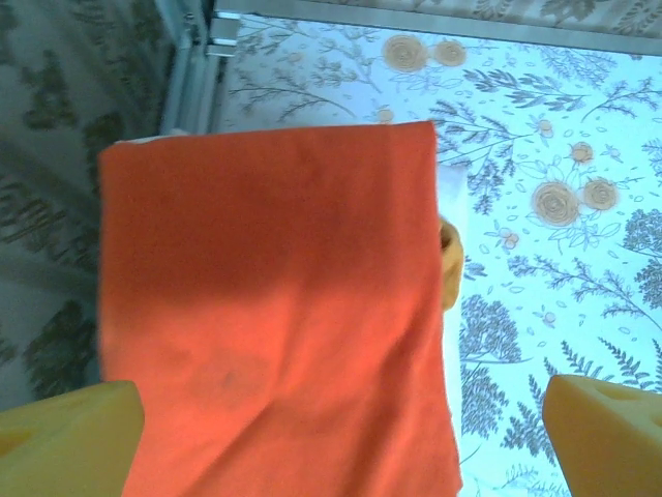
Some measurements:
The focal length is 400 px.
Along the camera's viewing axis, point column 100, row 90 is 0.276 meters out.
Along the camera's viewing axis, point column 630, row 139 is 0.347 meters out.
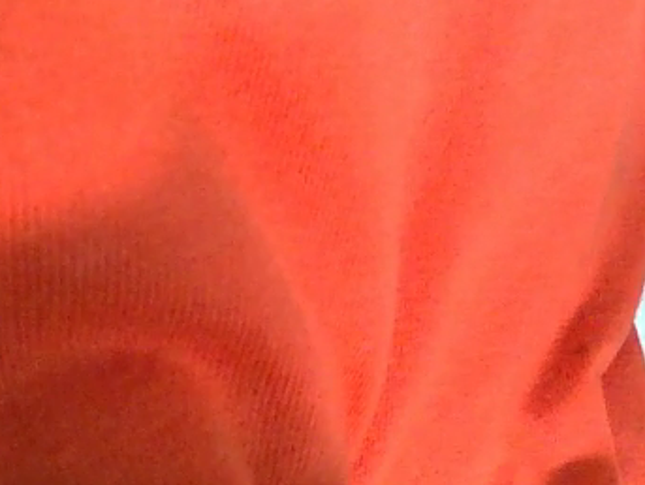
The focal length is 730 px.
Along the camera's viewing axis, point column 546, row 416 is 0.150 meters out.
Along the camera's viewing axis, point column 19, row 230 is 0.061 meters out.
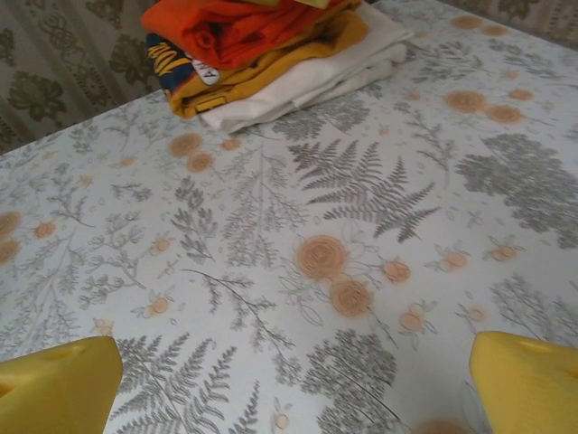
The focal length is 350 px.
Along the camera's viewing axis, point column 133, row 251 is 0.308 meters out.
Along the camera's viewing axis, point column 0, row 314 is 0.288 meters out.
